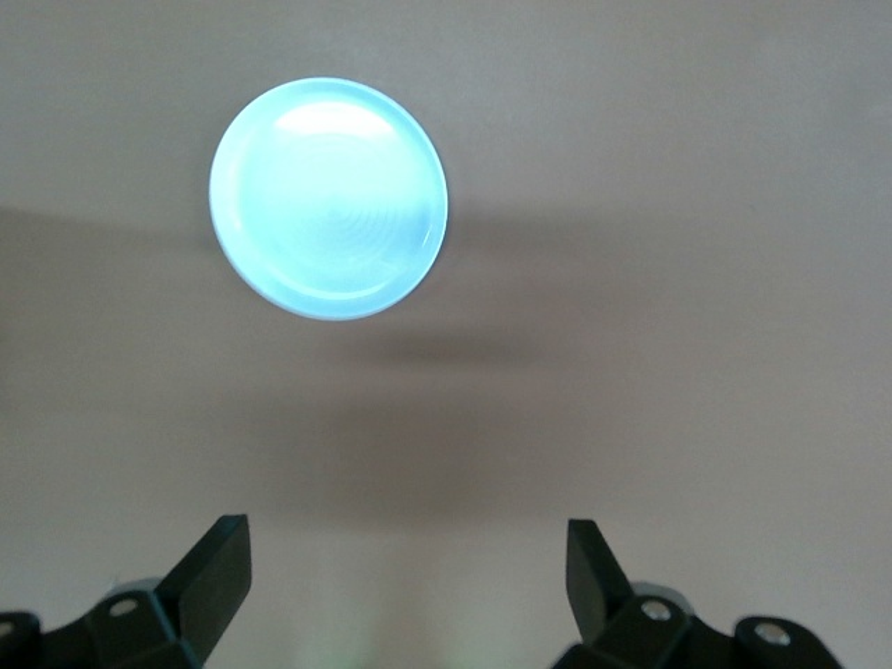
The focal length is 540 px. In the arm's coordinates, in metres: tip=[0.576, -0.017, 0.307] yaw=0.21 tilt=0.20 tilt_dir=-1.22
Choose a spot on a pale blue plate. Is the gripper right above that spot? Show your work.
Pale blue plate: at (329, 181)
Going straight down, the gripper lands at: (422, 293)
Offset right in the picture ≈ -0.072 m
Offset up in the picture ≈ 0.094 m
Picture right, in the arm's axes = (cos(yaw), sin(yaw)) = (cos(0.21), sin(0.21)) = (0.978, 0.208)
Picture up, in the arm's axes = (-sin(yaw), cos(yaw)) = (-0.208, 0.978)
Move = offset right × picture right + offset up × picture up = -0.072 × (0.978, 0.208) + 0.094 × (-0.208, 0.978) = (-0.090, 0.077) m
Goal = tip + move = (0.576, -0.017) + (-0.090, 0.077) = (0.486, 0.060) m
Distance to move = √((-0.090)² + 0.077²) = 0.118 m
Lined up (within 0.02 m)? 0.118 ≥ 0.02, so no
